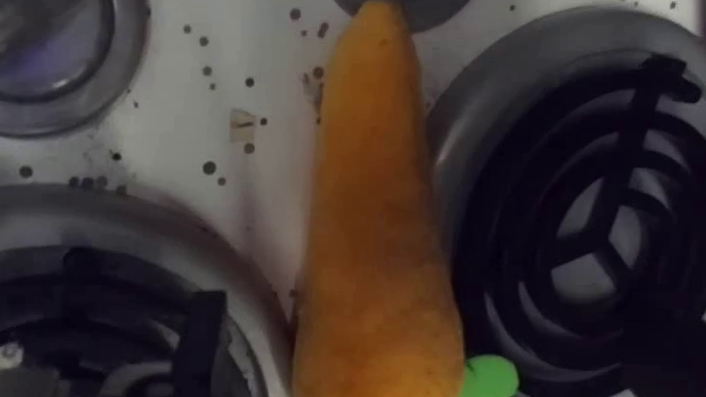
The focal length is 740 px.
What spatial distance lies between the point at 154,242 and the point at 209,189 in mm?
21

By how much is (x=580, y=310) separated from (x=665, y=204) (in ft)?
0.143

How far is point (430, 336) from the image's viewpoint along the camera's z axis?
0.586 ft

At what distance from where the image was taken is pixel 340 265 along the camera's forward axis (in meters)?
0.180

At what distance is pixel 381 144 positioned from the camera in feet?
0.590

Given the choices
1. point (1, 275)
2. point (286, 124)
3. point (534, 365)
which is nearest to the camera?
point (1, 275)

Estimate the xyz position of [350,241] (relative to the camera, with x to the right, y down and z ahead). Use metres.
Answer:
(-0.001, 0.010, 0.180)

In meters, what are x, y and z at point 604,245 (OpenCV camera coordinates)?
(0.077, 0.015, 0.233)

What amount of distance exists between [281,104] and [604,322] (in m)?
0.127

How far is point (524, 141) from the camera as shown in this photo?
0.210 metres

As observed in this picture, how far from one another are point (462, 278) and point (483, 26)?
0.071 m

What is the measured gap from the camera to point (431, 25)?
0.202 metres

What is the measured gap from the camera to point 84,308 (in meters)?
0.169

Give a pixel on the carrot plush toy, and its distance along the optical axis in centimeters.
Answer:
(372, 246), 17.8 centimeters

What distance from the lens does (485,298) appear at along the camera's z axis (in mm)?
217

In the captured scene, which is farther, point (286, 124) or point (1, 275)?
point (286, 124)

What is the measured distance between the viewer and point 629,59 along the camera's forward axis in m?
0.224
